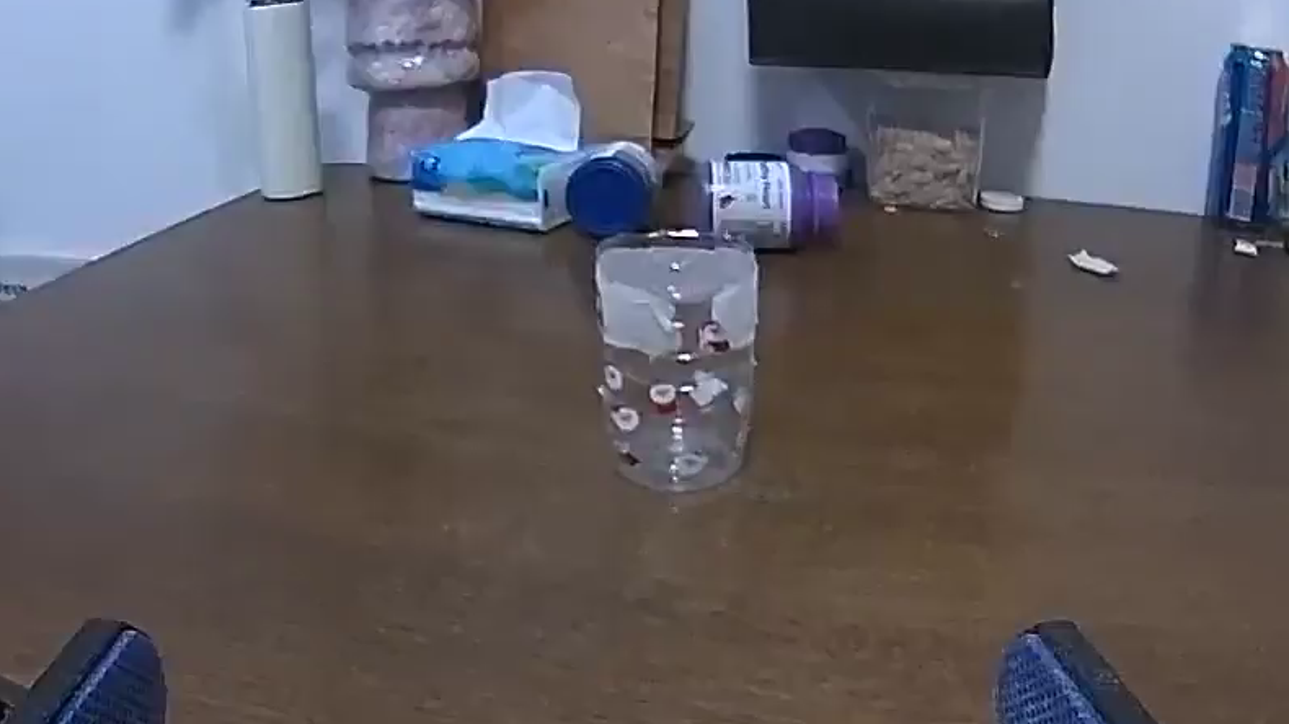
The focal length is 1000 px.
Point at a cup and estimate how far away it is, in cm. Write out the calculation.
Pixel: (674, 294)
Endpoints: (676, 232), (676, 491)
Apparent span = 491 - 232 = 259 px
Actual span ~ 10.6 cm
Distance = focal length * actual span / apparent span = 1000 * 10.6 / 259 = 40.9 cm
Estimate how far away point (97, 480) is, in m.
0.424
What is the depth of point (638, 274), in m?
0.388
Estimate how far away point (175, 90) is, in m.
1.157
